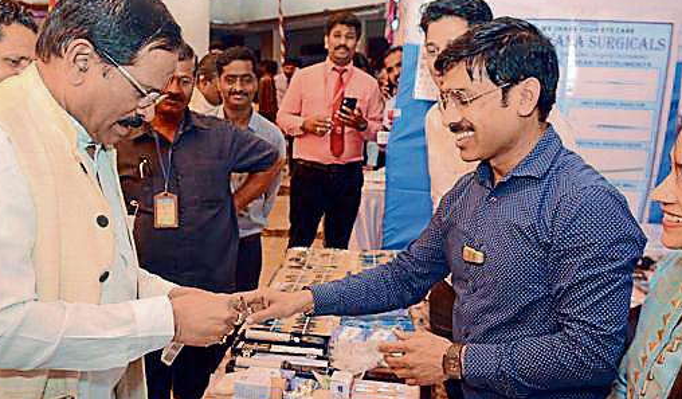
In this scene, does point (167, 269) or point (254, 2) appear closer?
point (167, 269)

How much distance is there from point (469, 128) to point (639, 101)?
199cm

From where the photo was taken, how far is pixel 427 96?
3243mm

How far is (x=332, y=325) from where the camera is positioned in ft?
6.81

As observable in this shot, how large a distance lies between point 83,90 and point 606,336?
1083mm

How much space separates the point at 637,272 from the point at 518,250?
1.84 metres

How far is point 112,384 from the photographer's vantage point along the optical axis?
142cm

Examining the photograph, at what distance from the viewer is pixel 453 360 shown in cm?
152

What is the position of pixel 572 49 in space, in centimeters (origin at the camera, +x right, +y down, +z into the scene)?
(101, -66, 318)

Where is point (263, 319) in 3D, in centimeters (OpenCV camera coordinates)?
(-20, 31, 186)

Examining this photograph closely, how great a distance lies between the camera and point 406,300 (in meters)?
1.91

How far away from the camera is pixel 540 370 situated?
1.44 meters

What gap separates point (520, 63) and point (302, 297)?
0.81 m

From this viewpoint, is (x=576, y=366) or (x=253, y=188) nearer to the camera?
(x=576, y=366)

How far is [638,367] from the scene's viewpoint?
1368 mm

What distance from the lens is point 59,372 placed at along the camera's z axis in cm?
126

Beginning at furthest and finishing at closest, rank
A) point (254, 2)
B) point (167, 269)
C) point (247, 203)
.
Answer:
point (254, 2) > point (247, 203) > point (167, 269)

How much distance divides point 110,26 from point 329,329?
1.13 meters

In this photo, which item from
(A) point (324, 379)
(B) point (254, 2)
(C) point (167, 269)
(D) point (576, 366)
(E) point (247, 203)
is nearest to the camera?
(D) point (576, 366)

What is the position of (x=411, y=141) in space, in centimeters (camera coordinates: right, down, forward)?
(33, -27, 335)

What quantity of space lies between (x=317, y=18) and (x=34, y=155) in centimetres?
1106

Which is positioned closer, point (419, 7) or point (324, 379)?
point (324, 379)

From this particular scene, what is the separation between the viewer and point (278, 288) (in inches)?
90.7
